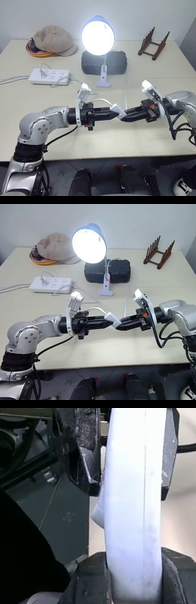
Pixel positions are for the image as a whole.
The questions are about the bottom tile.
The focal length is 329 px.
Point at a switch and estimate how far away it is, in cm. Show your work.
Position in the image: (133, 489)
Endpoints: (103, 494), (160, 497)
Span in the image = √((160 - 103)² + (497 - 494)²) = 57 px
True span ≈ 1.5 cm
Distance = focal length · true span / span in the image = 329 · 1.5 / 57 = 8.7 cm
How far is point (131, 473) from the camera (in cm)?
8.4
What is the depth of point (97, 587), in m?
0.074
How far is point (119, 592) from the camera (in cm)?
8.3
